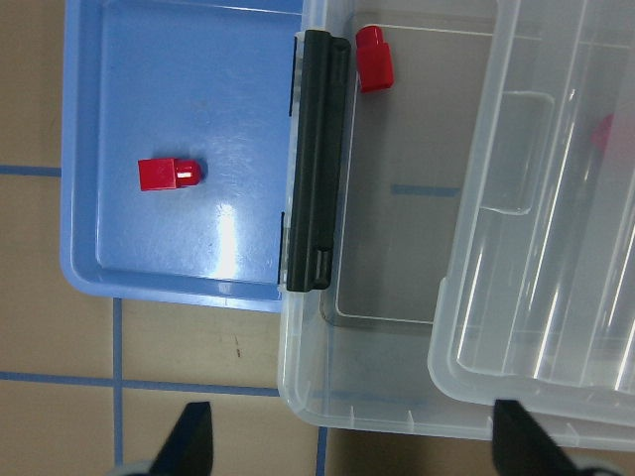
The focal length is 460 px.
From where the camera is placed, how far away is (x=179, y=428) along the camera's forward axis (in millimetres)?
125

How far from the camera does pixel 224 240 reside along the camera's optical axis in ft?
1.644

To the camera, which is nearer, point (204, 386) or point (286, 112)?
point (286, 112)

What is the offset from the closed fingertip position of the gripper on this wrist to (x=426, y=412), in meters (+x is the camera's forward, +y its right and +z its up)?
(0.202, 0.071, -0.080)

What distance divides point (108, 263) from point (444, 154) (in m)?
0.384

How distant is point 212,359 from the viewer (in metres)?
0.520

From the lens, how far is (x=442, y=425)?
344 millimetres

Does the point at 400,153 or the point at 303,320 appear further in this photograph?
the point at 400,153

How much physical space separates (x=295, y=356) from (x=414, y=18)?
355 mm

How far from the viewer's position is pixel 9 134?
491mm

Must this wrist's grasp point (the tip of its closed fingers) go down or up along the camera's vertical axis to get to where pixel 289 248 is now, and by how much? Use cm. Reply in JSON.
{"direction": "up", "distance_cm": 5.1}

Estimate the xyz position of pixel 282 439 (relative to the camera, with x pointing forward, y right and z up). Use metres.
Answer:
(0.532, -0.046, -0.235)

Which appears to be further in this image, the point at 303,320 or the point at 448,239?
the point at 448,239

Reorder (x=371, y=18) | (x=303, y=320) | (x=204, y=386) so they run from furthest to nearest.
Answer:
(x=204, y=386) → (x=371, y=18) → (x=303, y=320)

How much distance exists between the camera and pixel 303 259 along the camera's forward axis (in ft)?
1.070

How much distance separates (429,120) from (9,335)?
1.725 ft

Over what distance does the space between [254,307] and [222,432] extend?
0.535ft

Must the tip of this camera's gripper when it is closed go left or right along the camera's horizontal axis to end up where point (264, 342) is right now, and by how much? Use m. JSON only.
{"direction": "left", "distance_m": 0.076}

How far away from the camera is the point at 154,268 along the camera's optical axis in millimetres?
507

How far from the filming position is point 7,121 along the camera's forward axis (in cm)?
48.9

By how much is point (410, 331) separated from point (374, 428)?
0.185 meters

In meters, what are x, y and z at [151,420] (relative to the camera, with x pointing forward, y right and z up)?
(0.532, -0.198, -0.213)

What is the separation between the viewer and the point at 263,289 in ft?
1.656

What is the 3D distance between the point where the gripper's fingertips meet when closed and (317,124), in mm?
207

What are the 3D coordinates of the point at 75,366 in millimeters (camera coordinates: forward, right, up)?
(525, -282, -148)

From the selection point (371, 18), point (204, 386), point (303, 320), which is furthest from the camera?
point (204, 386)

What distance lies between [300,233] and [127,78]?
294 mm
